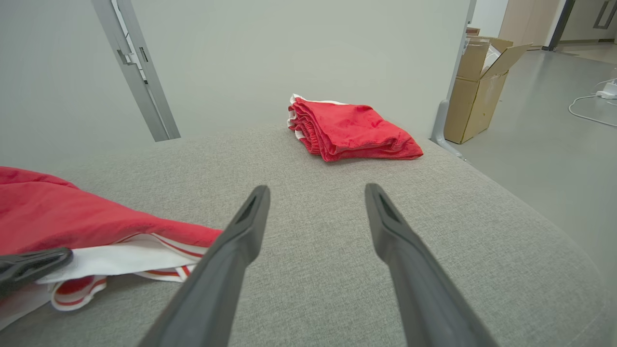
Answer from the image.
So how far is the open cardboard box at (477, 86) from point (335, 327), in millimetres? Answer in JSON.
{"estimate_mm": 1135}

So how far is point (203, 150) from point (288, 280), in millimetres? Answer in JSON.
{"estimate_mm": 269}

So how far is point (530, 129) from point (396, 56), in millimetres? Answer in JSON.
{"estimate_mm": 1106}

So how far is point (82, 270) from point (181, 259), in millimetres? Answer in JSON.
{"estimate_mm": 67}

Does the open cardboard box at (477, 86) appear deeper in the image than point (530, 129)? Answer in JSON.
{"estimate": false}

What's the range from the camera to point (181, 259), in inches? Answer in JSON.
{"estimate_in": 7.9}

